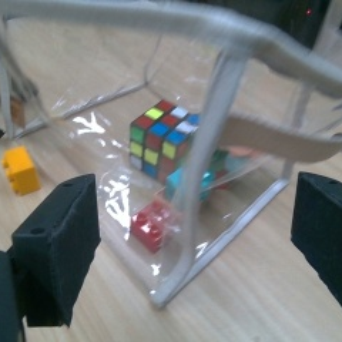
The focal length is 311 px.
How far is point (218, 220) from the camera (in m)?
0.30
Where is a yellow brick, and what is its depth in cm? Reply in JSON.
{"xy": [22, 170], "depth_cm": 27.1}
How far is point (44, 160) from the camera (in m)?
0.32
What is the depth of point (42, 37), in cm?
50.8
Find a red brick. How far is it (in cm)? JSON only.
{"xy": [150, 222], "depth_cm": 26.4}
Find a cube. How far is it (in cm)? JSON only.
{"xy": [160, 139], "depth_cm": 28.5}
